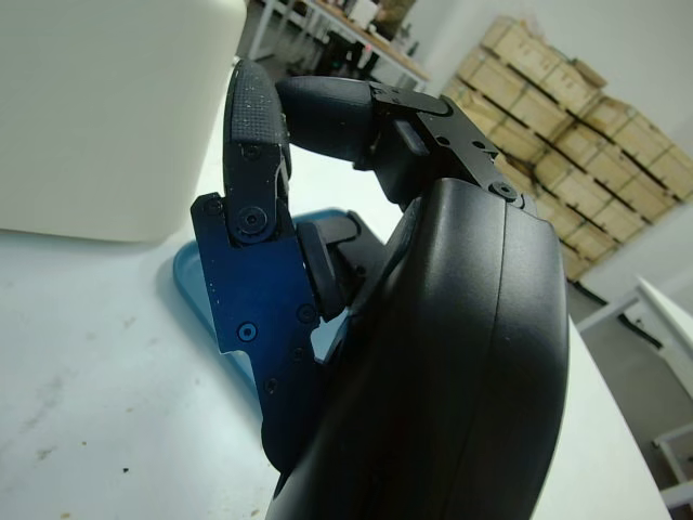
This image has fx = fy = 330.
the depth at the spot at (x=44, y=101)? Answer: 0.144 meters.
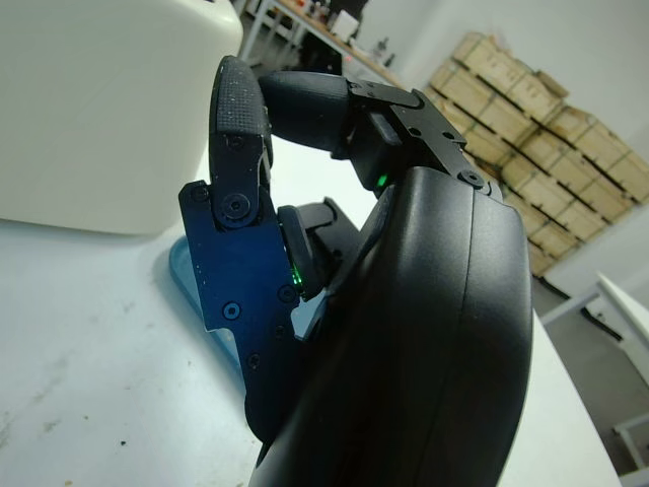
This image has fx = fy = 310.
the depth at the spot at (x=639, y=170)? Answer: 2.229 meters.
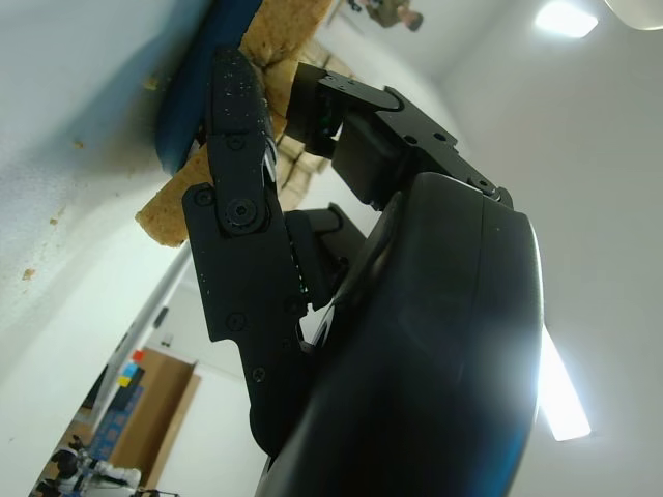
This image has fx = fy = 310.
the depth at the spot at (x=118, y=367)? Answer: 0.979 meters.
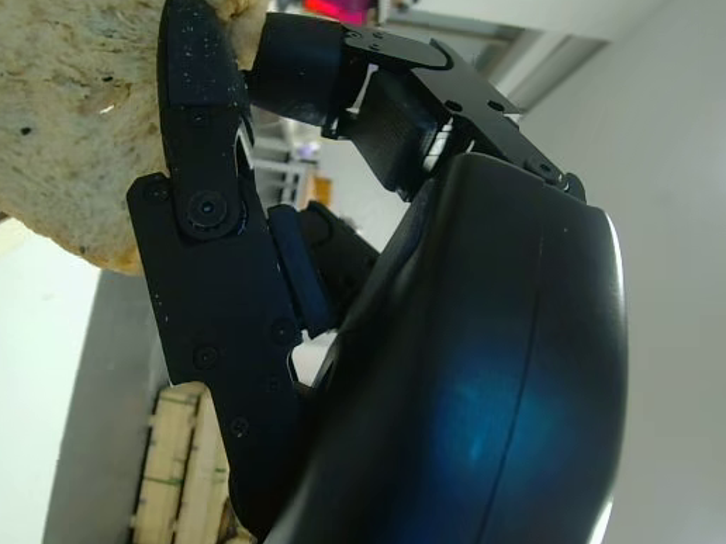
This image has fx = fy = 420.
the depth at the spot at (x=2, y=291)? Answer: 0.373 meters.
